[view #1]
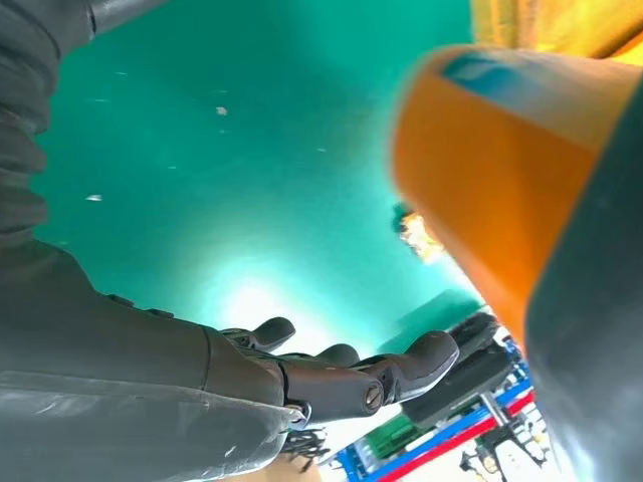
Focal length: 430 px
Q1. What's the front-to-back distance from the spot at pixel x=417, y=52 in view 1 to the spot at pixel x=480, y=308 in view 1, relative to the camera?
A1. About 511 mm.

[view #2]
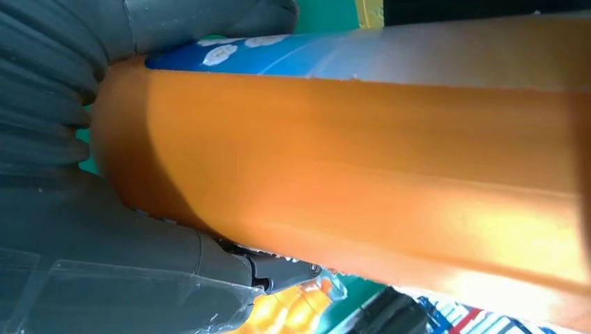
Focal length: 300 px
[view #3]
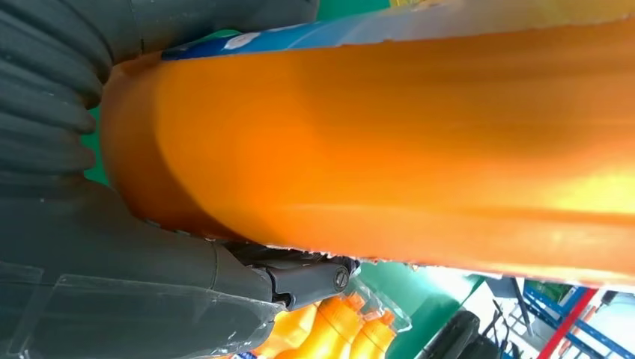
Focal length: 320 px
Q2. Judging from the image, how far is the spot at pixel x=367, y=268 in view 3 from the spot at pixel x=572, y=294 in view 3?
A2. About 2467 mm.

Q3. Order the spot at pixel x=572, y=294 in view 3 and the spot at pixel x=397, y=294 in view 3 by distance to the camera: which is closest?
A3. The spot at pixel x=397, y=294 in view 3.

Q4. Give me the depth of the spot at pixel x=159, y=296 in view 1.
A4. About 342 mm.

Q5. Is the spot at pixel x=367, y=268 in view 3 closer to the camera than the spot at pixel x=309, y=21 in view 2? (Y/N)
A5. N.

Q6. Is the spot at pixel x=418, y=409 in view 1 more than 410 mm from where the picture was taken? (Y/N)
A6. Y.

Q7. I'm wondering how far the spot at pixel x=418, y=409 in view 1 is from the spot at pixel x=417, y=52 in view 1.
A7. About 788 mm.

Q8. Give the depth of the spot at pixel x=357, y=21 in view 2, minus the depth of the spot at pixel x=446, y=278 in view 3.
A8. -363 mm.

